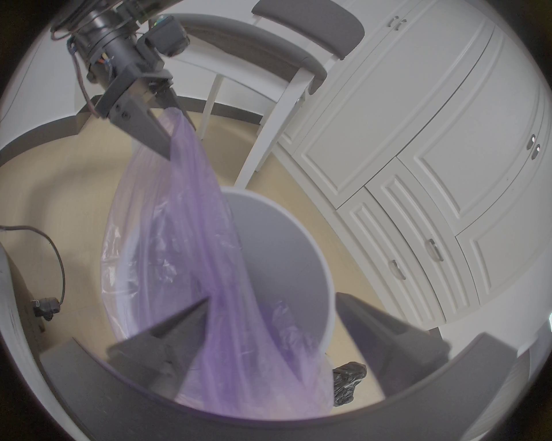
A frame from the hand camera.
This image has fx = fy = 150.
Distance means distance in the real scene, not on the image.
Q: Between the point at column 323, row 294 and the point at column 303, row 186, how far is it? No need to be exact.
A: 73 cm
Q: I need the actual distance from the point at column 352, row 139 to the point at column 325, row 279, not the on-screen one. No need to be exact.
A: 65 cm
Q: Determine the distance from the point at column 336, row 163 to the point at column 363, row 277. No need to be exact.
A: 57 cm
